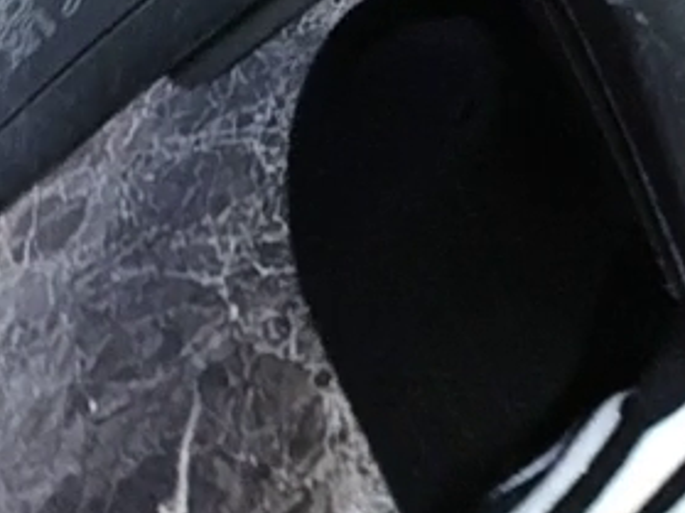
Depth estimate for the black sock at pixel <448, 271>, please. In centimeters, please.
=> Its depth is about 14cm.
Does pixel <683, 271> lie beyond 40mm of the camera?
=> Yep
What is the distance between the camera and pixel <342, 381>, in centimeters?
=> Roughly 15cm from the viewpoint.
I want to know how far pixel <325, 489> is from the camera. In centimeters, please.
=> I'd say 14cm.
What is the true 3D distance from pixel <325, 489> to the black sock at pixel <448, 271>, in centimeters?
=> 4cm
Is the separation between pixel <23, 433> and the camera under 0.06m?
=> Nope
